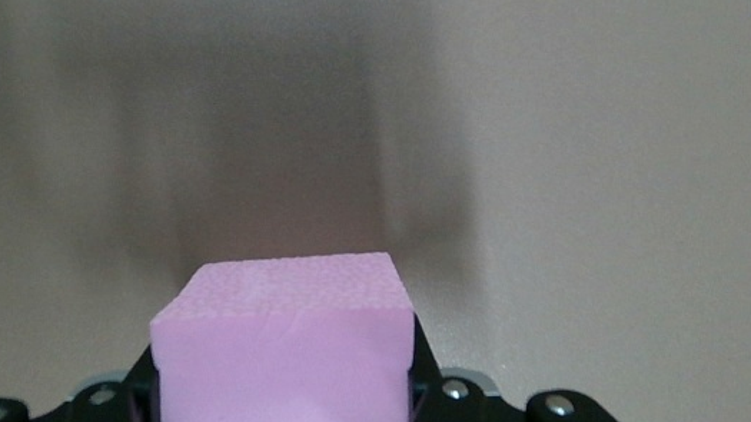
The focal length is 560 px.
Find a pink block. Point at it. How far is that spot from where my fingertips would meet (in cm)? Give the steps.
Where the fingertips would meet: at (294, 335), depth ≈ 16.4 cm
Pink block: at (285, 354), depth ≈ 11.9 cm
Ahead = object depth − fingertip depth = 11.9 − 16.4 = -4.5 cm
Right of the fingertips ≈ 0.1 cm
Down from the fingertips ≈ -1.2 cm
Straight-line distance = √(ahead² + right² + down²) = √((-4.5)² + 0.1² + (-1.2)²) = 4.7 cm
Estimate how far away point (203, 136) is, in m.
0.182
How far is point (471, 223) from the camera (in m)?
0.182
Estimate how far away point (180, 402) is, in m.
0.120
